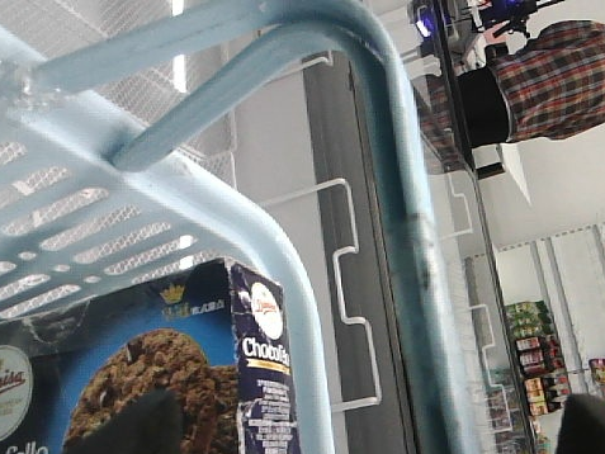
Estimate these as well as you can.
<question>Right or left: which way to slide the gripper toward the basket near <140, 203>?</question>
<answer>left</answer>
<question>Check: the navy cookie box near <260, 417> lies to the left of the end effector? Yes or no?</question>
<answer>yes</answer>
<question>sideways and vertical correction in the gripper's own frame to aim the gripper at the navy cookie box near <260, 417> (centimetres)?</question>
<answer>left by 4.0 centimetres; down by 5.6 centimetres</answer>
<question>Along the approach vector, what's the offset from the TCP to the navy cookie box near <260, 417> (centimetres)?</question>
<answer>approximately 8.8 centimetres</answer>
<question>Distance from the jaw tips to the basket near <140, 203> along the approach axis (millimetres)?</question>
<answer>approximately 127 millimetres</answer>
